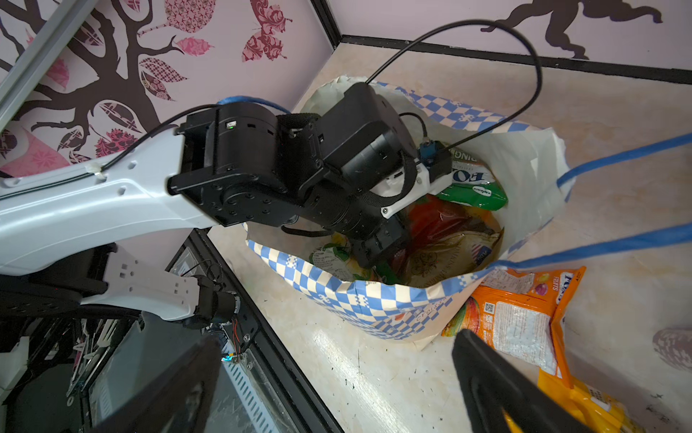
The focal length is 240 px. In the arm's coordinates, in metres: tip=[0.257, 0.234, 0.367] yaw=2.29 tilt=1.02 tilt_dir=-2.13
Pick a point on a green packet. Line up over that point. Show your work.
Green packet: at (475, 187)
Where the gripper would land: (434, 347)
Offset right in the picture ≈ 0.093 m
Offset up in the picture ≈ 0.171 m
Picture right, in the arm's axes = (cos(yaw), sin(yaw)) = (cos(2.29), sin(2.29)) = (-0.659, 0.752)
Picture up, in the arm's axes = (-sin(yaw), cos(yaw)) = (-0.752, -0.659)
Move = offset right · picture right + offset up · picture up = 0.093 · (-0.659, 0.752) + 0.171 · (-0.752, -0.659) = (-0.190, -0.043) m
Target = tip + move = (0.257, 0.234) + (-0.190, -0.043) = (0.067, 0.191) m
Length of the move = √((-0.190)² + (-0.043)²) = 0.195 m
Lined up before moving (within 0.02 m)? 0.195 ≥ 0.02, so no
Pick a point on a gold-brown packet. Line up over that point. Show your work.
Gold-brown packet: at (442, 259)
Where the gripper would land: (434, 347)
Offset right in the picture ≈ 0.036 m
Offset up in the picture ≈ 0.096 m
Picture right, in the arm's axes = (cos(yaw), sin(yaw)) = (cos(2.29), sin(2.29)) = (-0.659, 0.752)
Picture up, in the arm's axes = (-sin(yaw), cos(yaw)) = (-0.752, -0.659)
Move = offset right · picture right + offset up · picture up = 0.036 · (-0.659, 0.752) + 0.096 · (-0.752, -0.659) = (-0.096, -0.036) m
Target = tip + move = (0.257, 0.234) + (-0.096, -0.036) = (0.161, 0.198) m
Length of the move = √((-0.096)² + (-0.036)²) = 0.103 m
Lined up before moving (within 0.02 m)? 0.103 ≥ 0.02, so no
